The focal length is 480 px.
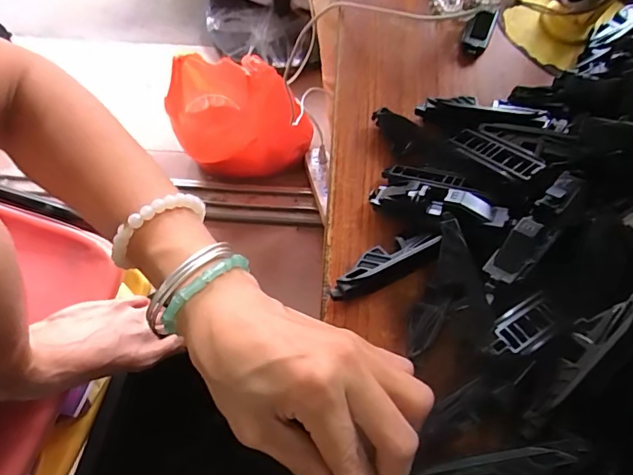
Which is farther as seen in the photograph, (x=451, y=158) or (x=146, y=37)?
(x=146, y=37)

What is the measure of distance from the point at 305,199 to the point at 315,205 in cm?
2.9

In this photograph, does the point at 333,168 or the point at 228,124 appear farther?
the point at 228,124

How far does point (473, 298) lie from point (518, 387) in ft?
0.150

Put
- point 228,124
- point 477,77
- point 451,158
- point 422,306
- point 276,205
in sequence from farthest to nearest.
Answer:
point 276,205 > point 228,124 > point 477,77 > point 451,158 > point 422,306

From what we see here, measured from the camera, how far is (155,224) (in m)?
0.255

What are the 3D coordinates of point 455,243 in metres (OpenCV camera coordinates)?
(0.073, 0.003, 0.252)

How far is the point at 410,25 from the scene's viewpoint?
36.4 cm

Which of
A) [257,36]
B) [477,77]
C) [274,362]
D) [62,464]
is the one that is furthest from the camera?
[257,36]

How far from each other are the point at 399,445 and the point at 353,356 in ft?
0.135

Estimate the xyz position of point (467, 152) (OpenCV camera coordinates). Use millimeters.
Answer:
(92, -51, 290)

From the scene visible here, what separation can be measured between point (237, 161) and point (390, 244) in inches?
26.10

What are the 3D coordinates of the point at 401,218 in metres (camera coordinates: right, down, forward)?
(0.050, -0.011, 0.279)

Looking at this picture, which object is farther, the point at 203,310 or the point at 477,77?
the point at 477,77

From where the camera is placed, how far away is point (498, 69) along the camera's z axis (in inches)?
13.68

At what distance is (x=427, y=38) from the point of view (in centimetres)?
36.6

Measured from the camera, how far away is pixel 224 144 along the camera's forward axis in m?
0.868

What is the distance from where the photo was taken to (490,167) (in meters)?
0.275

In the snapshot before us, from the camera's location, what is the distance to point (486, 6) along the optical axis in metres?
0.315

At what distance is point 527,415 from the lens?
214mm

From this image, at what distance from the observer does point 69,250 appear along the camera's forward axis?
49.8 centimetres

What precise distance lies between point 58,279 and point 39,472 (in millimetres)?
202

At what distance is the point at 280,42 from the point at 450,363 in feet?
3.309
